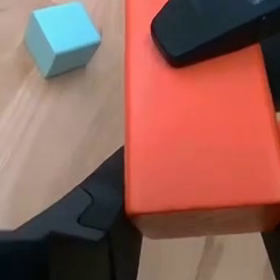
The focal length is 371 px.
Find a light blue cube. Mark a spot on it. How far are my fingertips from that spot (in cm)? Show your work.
Where the fingertips would meet: at (196, 160), depth ≈ 11.0 cm
Light blue cube: at (62, 38), depth ≈ 20.2 cm
Ahead = object depth − fingertip depth = 20.2 − 11.0 = 9.2 cm
Right of the fingertips ≈ -6.4 cm
Down from the fingertips ≈ -5.1 cm
Distance = √(ahead² + right² + down²) = √(9.2² + (-6.4)² + (-5.1)²) = 12.3 cm
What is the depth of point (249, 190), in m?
0.068
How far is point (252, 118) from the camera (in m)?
0.074
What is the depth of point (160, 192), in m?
0.069
